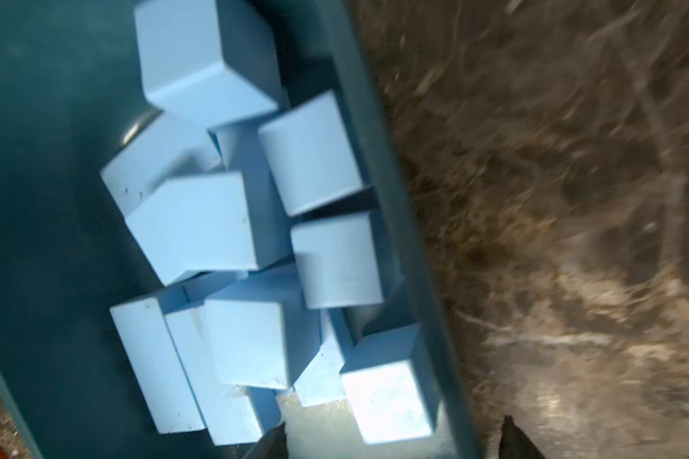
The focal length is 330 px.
Own-frame vertical gripper shift toward the dark teal tray at [30, 99]:
up
forward distance from the fingertips along the gripper's pointing direction to the dark teal tray at [30, 99]:
7 cm
pre-approach fingertip alignment for the blue block at [205, 39]:
left: 5 cm, up: 10 cm
fingertips to the blue block at [205, 39] along approach axis:
5 cm
lateral correction for the dark teal tray at [30, 99]:
left: 13 cm
